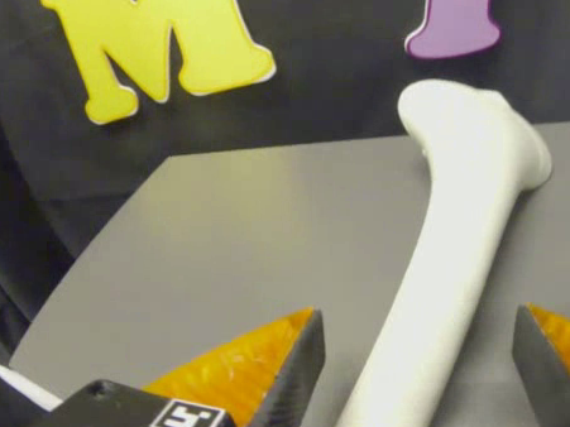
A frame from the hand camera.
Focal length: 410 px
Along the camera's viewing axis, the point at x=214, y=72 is 55.4 centimetres out.
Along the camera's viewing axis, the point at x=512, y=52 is 44.8 centimetres out.
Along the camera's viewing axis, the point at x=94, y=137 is 65.7 centimetres out.
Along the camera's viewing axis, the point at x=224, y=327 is 21.3 centimetres out.
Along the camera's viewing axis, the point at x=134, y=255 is 31.5 centimetres out.
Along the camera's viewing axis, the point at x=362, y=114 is 56.8 centimetres out.
